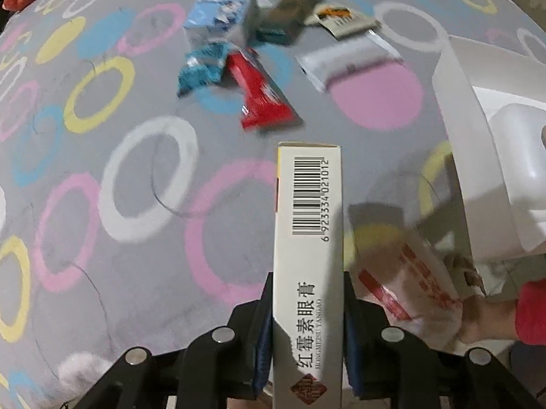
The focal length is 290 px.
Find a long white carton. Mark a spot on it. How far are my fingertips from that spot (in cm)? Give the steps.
Where the fingertips would meet: at (307, 282), depth ≈ 13.1 cm
Long white carton: at (309, 268), depth ≈ 9.4 cm
Ahead = object depth - fingertip depth = 9.4 - 13.1 = -3.7 cm
Right of the fingertips ≈ 0.1 cm
Down from the fingertips ≈ -1.5 cm
Straight-line distance = sqrt(ahead^2 + right^2 + down^2) = sqrt((-3.7)^2 + 0.1^2 + (-1.5)^2) = 4.0 cm
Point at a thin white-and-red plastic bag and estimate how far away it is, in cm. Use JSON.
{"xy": [410, 292], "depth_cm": 55.5}
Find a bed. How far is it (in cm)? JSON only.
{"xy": [76, 174], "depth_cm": 21.2}
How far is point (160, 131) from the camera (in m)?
0.230
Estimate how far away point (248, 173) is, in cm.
22.0
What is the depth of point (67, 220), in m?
0.197
